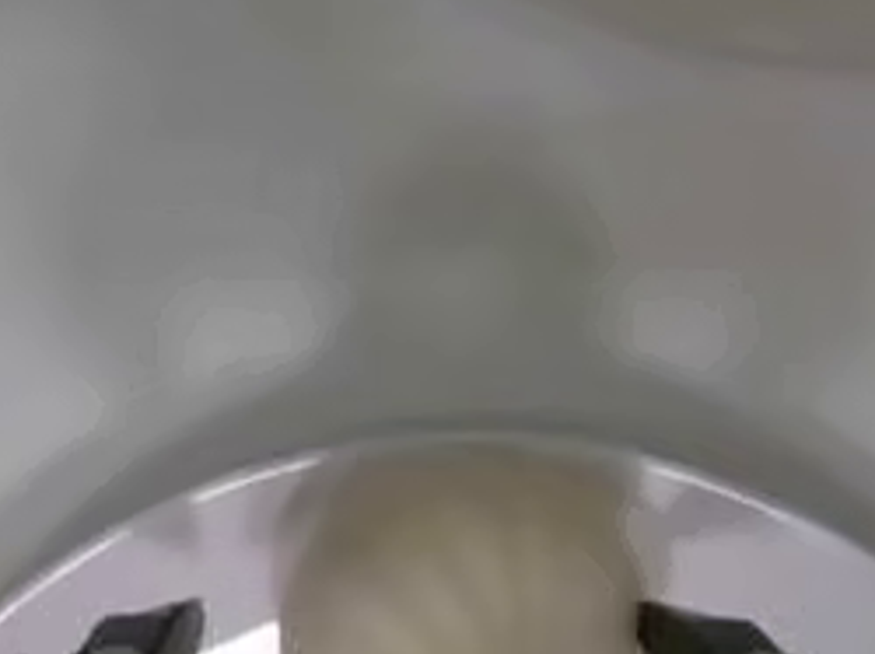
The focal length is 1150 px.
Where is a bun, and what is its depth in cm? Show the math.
Position in the image: (460, 592)
Opposite edges: (278, 587), (645, 587)
Apparent size = 645 - 278 = 367 px
True size ≈ 7.9 cm
Depth = focal length × true size / apparent size = 1150 × 7.9 / 367 = 24.8 cm
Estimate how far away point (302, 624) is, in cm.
24.1
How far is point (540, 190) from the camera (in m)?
0.282
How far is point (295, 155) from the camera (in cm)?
28.3
